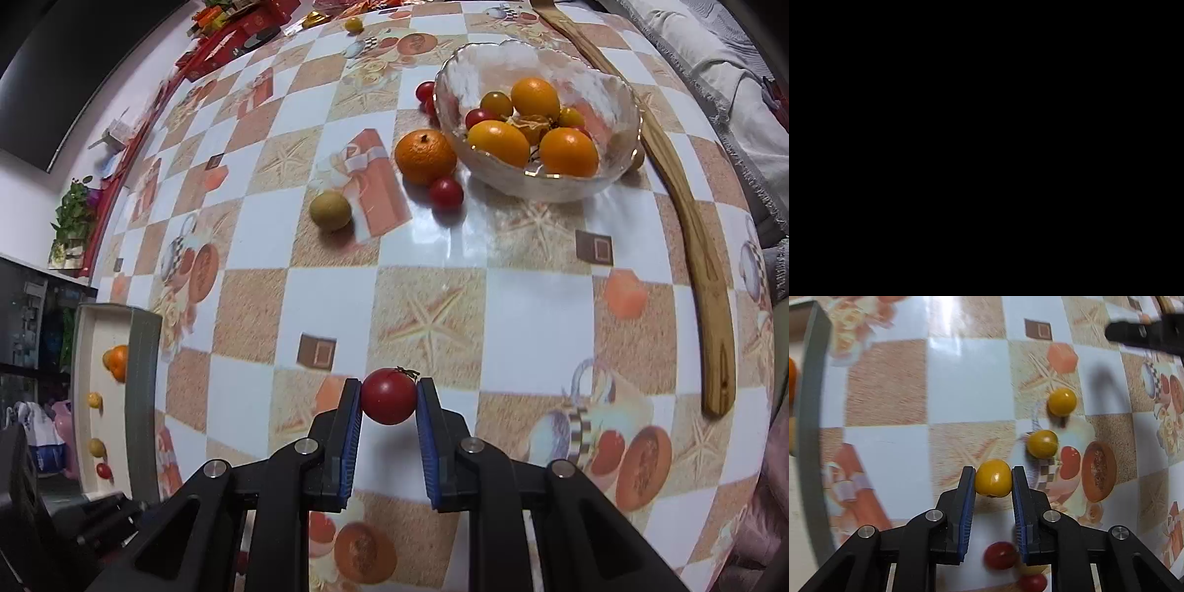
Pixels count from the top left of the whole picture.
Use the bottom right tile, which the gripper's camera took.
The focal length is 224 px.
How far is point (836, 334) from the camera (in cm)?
14.6
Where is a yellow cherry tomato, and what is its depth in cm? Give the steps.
Position in the image: (992, 478)
Opposite edges: (993, 459), (993, 497)
Size in pixels = 497 - 459 = 38 px
True size ≈ 2.1 cm
Depth = focal length · true size / size in pixels = 224 · 2.1 / 38 = 12.4 cm
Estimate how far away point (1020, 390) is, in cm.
17.3
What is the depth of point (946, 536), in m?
0.069
